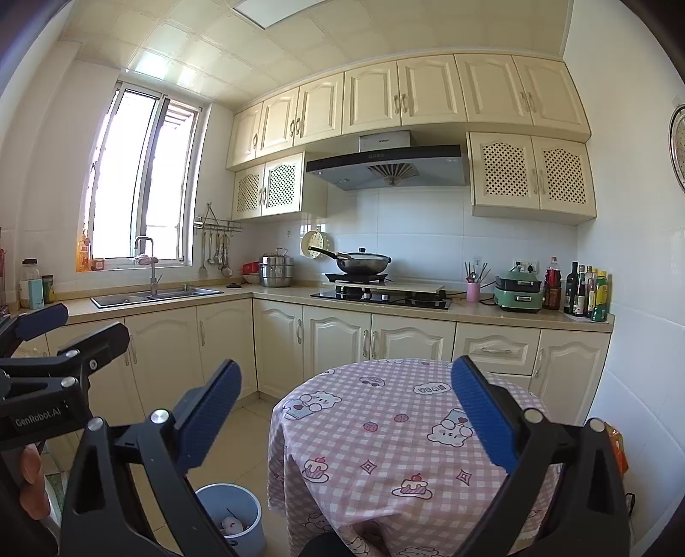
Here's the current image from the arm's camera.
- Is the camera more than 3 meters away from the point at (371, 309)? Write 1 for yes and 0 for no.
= 0
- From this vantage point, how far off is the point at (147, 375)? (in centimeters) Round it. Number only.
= 97
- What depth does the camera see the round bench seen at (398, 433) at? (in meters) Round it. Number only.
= 0.41
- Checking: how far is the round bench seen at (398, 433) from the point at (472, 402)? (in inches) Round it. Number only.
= 15
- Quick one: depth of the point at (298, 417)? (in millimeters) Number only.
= 456
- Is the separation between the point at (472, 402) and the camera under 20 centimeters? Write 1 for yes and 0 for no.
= 1
